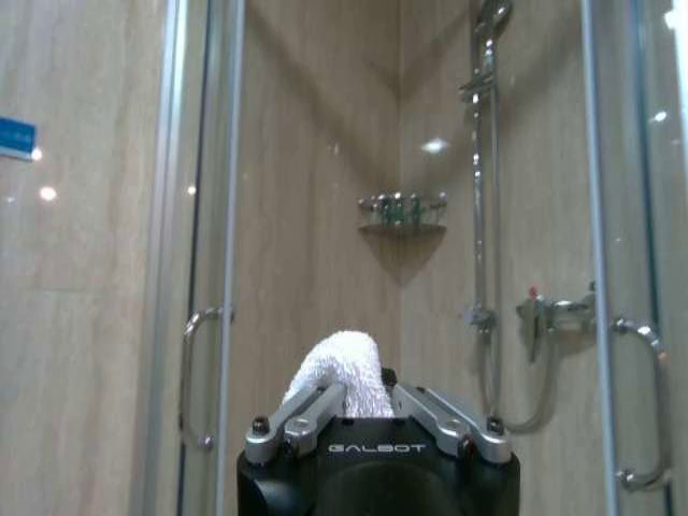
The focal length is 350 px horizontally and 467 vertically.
Quick one: point (470, 211) nearer the lens than point (101, 66)?

nope

Quick one: point (440, 202) nearer the lens than point (190, 340)?

nope

How far from the camera would you say point (448, 327) is? A rough figure will do. Tell me briefly.

Estimated at 115cm.

Is point (270, 194) more than 140cm from where the picture was taken?

nope

distance camera point (434, 343)
A rough figure will do. Tell me briefly.

118cm or so.

Straight-line distance, point (434, 343) to point (470, 211)? A rough figure will do. Tell me briefly.

roughly 35cm

